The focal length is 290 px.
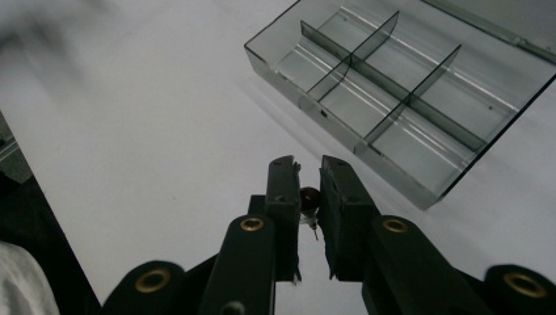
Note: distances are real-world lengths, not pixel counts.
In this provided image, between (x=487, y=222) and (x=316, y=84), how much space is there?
156 millimetres

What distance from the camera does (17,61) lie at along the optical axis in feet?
1.16

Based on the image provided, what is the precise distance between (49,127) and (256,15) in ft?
0.82

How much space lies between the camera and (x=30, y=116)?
0.31 meters

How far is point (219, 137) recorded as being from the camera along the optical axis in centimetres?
25.6

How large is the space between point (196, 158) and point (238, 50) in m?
0.12

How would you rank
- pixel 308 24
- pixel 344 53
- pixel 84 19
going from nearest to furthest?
1. pixel 344 53
2. pixel 308 24
3. pixel 84 19

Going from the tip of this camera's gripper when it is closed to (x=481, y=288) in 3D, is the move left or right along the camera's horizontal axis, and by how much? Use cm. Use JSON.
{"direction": "right", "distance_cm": 3.2}

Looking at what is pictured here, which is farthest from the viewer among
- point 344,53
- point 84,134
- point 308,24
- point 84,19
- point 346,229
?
point 84,19

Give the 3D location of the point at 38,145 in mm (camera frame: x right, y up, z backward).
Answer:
(-249, 13, -295)

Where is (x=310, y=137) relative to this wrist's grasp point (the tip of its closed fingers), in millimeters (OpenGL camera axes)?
(18, 23, -127)

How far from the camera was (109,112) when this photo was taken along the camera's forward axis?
293 millimetres

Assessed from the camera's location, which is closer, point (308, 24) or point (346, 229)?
point (346, 229)

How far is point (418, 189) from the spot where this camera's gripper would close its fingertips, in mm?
103

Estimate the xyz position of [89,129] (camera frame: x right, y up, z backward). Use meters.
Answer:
(-0.192, 0.029, -0.290)

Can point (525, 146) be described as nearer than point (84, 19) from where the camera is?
Yes

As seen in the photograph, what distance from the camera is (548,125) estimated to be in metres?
0.21

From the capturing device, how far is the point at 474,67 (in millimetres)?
223

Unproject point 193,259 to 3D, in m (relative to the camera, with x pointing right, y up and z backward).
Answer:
(-0.065, -0.079, -0.220)

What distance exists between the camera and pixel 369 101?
240mm

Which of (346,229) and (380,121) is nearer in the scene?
(346,229)

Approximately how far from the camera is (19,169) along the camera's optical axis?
48.30 inches

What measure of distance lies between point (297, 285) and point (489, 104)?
20.1 cm

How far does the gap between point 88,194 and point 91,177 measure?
0.055 ft

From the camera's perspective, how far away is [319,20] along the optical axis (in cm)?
27.4

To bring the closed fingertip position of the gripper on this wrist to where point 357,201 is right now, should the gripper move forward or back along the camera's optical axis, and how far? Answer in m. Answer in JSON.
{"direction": "back", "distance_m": 0.040}

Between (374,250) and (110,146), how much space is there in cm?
28.2
